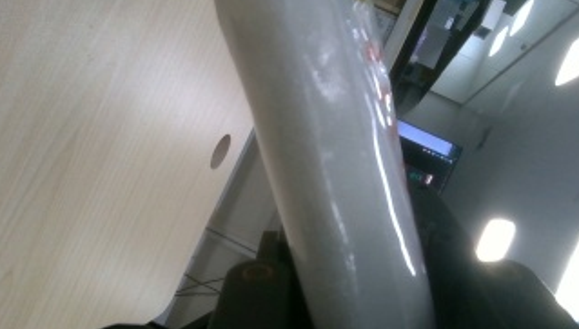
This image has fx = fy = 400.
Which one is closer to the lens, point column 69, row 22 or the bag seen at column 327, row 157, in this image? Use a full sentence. Checking point column 69, row 22 against the bag seen at column 327, row 157, the one with less depth is the bag seen at column 327, row 157.
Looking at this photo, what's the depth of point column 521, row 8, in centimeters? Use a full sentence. The distance between the lens and point column 521, row 8 is 245.6 cm.
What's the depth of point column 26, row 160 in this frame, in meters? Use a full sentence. Seen from the camera, point column 26, row 160 lies at a depth of 0.232 m.
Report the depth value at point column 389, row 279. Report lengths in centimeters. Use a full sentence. In this image, the depth of point column 389, row 279 is roughly 6.7 cm.
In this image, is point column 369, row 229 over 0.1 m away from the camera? No.
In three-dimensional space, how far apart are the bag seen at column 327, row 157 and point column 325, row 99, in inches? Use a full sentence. The bag seen at column 327, row 157 and point column 325, row 99 sit about 0.4 in from each other.
